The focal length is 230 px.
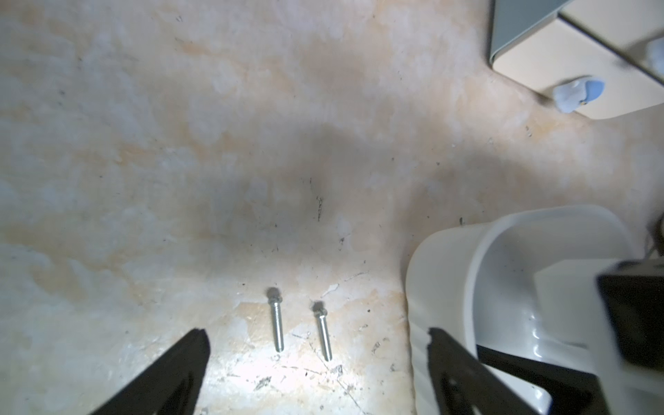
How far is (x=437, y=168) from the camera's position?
0.198 m

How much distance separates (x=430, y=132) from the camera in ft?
0.650

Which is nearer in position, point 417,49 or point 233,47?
point 233,47

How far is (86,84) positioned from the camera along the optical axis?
0.433ft

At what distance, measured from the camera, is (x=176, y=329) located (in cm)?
13.7

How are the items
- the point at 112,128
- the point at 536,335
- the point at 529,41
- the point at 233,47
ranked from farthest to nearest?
the point at 536,335
the point at 529,41
the point at 233,47
the point at 112,128

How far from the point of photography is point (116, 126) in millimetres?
135

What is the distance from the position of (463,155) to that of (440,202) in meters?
0.049

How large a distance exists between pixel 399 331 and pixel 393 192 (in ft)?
0.332

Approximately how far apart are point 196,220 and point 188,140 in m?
0.047

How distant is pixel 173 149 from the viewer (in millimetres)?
142

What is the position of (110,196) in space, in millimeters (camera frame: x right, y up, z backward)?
(-121, 6, -132)

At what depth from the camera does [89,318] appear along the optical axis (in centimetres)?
12.6

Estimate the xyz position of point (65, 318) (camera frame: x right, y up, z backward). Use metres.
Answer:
(-0.137, -0.055, -0.123)

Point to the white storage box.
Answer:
[441,286]

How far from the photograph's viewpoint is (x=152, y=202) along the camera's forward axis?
0.451ft

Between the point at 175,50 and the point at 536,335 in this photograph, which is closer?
the point at 175,50

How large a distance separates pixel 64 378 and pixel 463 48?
1.182 ft
